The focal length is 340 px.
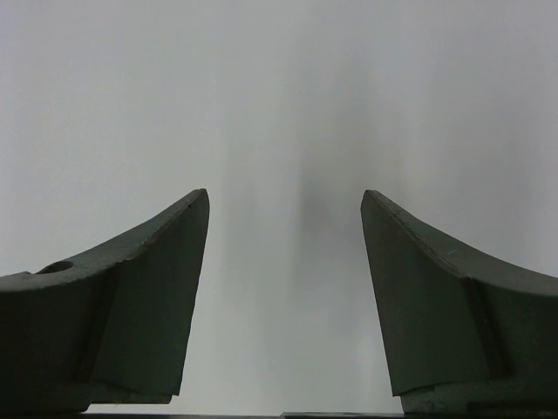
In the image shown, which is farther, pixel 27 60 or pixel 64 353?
pixel 27 60

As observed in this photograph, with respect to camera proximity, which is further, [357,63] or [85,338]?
[357,63]

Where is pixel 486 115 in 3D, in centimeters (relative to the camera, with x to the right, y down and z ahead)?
(13.2, -6.2, 22.0)

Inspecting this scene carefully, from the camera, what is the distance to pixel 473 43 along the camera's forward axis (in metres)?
0.23

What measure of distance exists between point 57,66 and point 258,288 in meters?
0.32

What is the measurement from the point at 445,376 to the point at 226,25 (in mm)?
307

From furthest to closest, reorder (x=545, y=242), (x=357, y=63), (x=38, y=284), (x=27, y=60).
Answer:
1. (x=27, y=60)
2. (x=357, y=63)
3. (x=545, y=242)
4. (x=38, y=284)

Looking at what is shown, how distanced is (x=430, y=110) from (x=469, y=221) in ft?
0.26

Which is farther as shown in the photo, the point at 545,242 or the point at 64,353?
the point at 545,242

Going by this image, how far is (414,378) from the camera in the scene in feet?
0.31

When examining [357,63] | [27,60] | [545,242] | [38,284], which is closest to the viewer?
[38,284]

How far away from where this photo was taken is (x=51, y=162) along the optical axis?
332 mm

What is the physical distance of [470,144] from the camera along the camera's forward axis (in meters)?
0.22

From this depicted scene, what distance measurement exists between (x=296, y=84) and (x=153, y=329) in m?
0.22

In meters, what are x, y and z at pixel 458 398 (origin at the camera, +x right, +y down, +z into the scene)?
(0.038, 0.041, 0.074)

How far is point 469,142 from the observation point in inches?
8.65

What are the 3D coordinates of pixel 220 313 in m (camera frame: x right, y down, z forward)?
(-0.046, 0.075, 0.251)

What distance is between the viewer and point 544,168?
0.670ft

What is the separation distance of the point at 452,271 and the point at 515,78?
21.0cm

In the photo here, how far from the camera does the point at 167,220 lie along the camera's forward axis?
4.18 inches

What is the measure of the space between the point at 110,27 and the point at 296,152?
0.819 ft

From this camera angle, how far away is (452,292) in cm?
7.2

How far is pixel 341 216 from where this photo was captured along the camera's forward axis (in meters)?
0.23
